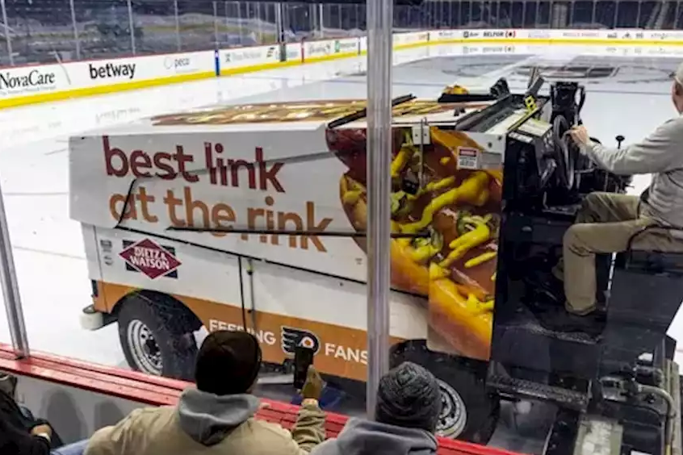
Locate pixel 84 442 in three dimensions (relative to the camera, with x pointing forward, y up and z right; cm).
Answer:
(225, -64, -76)

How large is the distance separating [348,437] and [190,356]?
1964mm

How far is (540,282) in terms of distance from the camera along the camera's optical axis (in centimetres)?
270

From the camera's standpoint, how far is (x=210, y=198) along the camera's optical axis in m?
2.88

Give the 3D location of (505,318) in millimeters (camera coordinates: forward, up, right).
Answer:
(2594, -320, 578)

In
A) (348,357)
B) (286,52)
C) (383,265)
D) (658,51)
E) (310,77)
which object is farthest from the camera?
(658,51)

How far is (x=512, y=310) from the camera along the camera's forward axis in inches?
104

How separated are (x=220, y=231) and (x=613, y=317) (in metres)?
1.49

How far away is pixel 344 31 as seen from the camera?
68.8 feet

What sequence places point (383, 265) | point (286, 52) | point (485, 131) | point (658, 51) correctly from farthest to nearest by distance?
point (658, 51), point (286, 52), point (485, 131), point (383, 265)

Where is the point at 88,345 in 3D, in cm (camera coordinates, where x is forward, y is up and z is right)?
(366, -57, -122)

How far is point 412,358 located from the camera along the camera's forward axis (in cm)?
270

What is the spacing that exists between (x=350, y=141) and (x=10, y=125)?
29.0 ft

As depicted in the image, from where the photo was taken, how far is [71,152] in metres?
3.12

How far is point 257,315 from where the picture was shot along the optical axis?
118 inches

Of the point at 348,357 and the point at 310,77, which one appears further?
the point at 310,77

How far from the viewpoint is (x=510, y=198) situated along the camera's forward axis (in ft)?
8.04

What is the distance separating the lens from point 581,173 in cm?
315

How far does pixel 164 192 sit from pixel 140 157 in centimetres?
16

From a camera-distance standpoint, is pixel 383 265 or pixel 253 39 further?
pixel 253 39

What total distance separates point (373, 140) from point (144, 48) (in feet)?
48.1

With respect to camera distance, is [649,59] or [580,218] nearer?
[580,218]

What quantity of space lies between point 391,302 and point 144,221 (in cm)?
109
